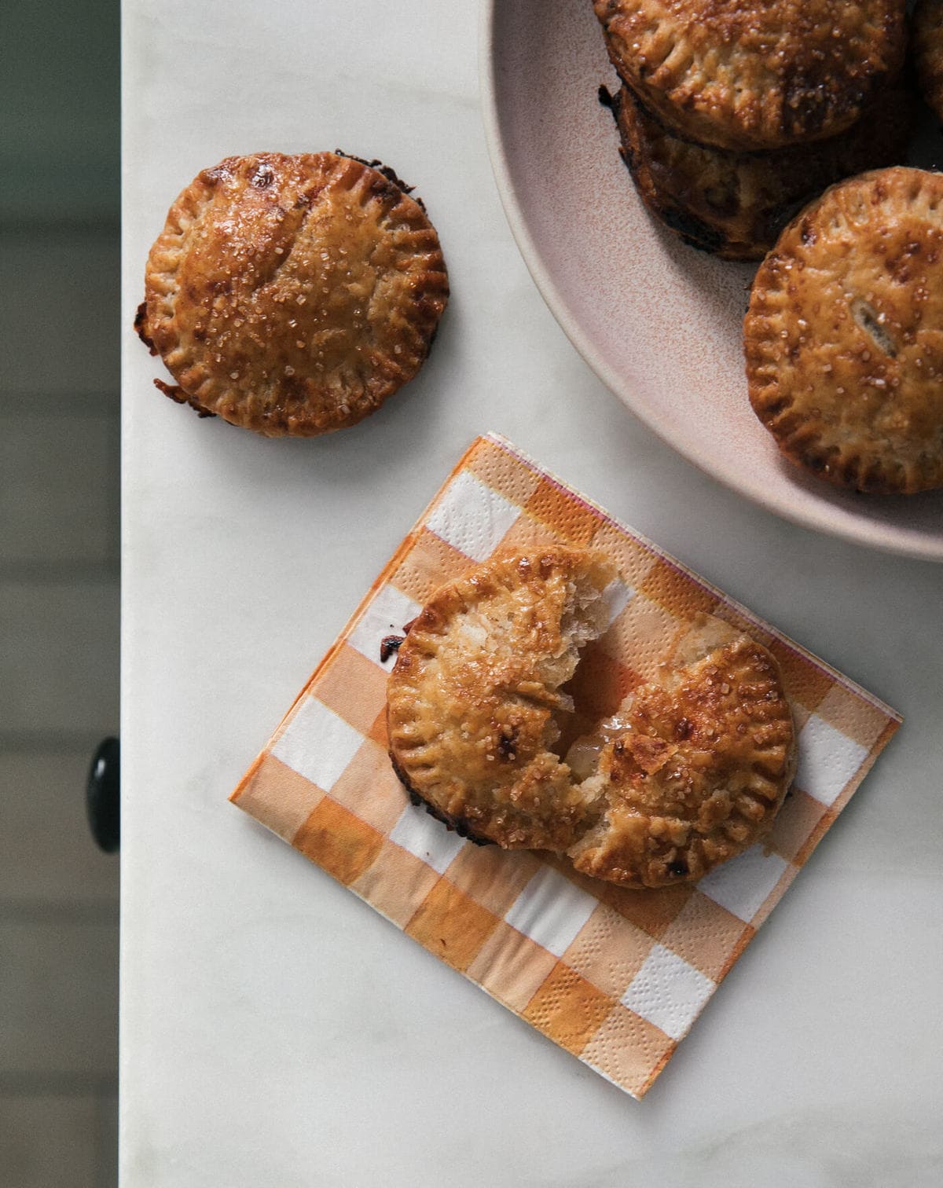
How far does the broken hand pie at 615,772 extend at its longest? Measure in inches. 4.0
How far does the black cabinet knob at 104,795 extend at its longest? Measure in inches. 1.2
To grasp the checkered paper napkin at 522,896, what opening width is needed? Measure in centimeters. 12.0
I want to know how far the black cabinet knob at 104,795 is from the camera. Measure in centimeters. 49.8
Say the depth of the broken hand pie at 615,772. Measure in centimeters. 44.4
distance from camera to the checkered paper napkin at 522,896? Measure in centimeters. 45.7
